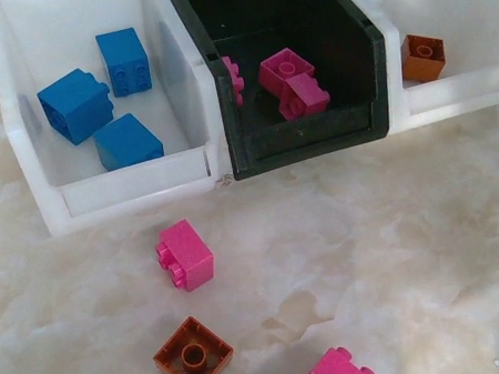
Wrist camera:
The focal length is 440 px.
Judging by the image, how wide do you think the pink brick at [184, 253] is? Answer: approximately 3 cm
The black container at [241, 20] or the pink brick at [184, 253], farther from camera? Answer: the black container
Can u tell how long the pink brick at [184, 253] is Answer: approximately 4 cm
